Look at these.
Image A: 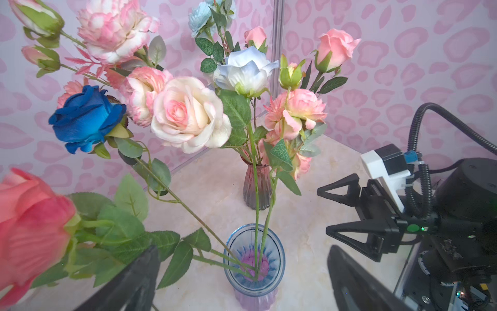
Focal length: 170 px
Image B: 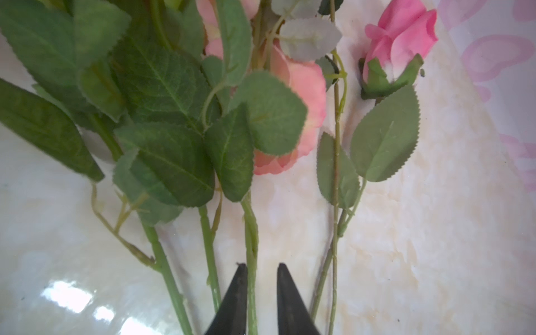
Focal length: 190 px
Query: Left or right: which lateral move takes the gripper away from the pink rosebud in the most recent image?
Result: left
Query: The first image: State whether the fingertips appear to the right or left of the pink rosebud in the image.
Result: left
